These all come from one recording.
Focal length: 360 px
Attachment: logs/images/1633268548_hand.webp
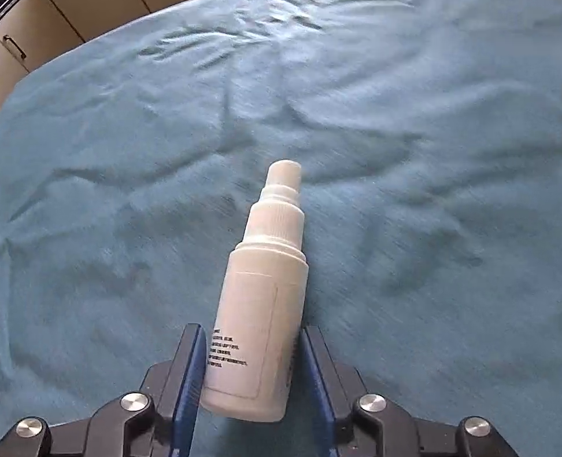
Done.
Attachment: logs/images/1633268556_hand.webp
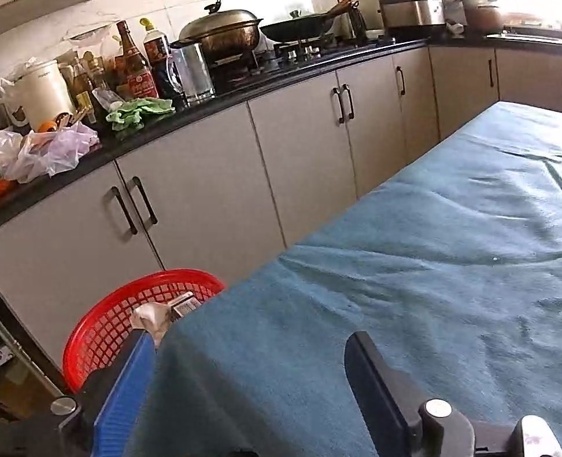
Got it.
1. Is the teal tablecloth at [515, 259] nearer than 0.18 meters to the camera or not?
no
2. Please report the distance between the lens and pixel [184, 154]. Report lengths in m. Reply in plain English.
The depth of pixel [184, 154] is 0.840 meters.
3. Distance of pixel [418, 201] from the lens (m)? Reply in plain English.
From the lens, pixel [418, 201] is about 0.325 meters away.
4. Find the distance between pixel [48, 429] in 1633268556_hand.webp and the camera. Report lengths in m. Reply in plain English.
Relative to the camera, pixel [48, 429] in 1633268556_hand.webp sits at a depth of 0.060 meters.
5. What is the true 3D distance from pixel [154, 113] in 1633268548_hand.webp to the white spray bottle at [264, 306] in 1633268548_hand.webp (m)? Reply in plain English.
The distance from pixel [154, 113] in 1633268548_hand.webp to the white spray bottle at [264, 306] in 1633268548_hand.webp is 0.169 meters.
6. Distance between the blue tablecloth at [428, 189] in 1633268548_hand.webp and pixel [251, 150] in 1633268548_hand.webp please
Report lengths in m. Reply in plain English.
The distance of the blue tablecloth at [428, 189] in 1633268548_hand.webp from pixel [251, 150] in 1633268548_hand.webp is about 0.091 meters.
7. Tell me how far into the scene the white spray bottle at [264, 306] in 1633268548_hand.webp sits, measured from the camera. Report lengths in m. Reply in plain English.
Along the camera's viewing axis, the white spray bottle at [264, 306] in 1633268548_hand.webp is 0.114 meters out.
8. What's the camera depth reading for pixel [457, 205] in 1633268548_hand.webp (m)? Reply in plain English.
The depth at pixel [457, 205] in 1633268548_hand.webp is 0.142 meters.
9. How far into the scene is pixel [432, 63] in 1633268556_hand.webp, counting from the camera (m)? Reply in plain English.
The camera's distance to pixel [432, 63] in 1633268556_hand.webp comes out to 1.510 meters.
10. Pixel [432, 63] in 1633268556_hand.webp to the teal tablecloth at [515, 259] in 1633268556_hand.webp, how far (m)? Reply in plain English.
The 3D distance between pixel [432, 63] in 1633268556_hand.webp and the teal tablecloth at [515, 259] in 1633268556_hand.webp comes to 1.635 meters.
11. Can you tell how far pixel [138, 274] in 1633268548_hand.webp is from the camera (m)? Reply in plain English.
Relative to the camera, pixel [138, 274] in 1633268548_hand.webp sits at a depth of 0.165 meters.
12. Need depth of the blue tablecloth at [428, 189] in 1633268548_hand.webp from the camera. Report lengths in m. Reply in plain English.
From the lens, the blue tablecloth at [428, 189] in 1633268548_hand.webp is about 0.149 meters away.
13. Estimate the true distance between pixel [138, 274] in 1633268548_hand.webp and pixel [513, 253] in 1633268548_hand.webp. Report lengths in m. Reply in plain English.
As the crow flies, pixel [138, 274] in 1633268548_hand.webp to pixel [513, 253] in 1633268548_hand.webp is 0.174 meters.
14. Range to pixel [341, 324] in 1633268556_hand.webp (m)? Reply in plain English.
Relative to the camera, pixel [341, 324] in 1633268556_hand.webp sits at a depth of 0.222 meters.
